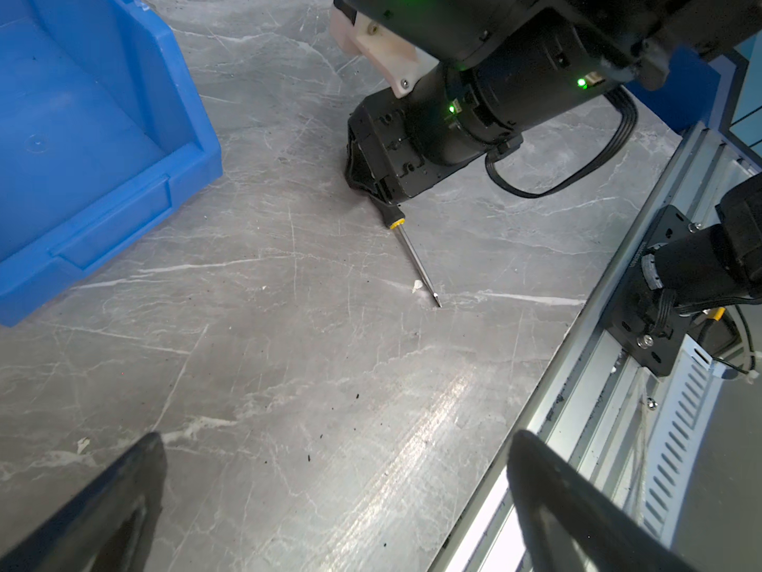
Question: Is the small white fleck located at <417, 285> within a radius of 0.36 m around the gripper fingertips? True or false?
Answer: True

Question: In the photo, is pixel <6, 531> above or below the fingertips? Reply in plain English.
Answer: Pixel <6, 531> appears below the fingertips in the photo.

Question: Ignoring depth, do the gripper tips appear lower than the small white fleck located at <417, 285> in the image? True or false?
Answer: True.

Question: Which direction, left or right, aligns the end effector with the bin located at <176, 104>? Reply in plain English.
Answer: In the photo, the bin located at <176, 104> is found to the left of the gripper.

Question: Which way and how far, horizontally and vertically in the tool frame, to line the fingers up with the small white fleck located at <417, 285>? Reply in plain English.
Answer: To line the gripper up with the small white fleck located at <417, 285> in its own frame, it should move 0.066 m right and 0.070 m down.

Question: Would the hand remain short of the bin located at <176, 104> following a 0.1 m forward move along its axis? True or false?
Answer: True

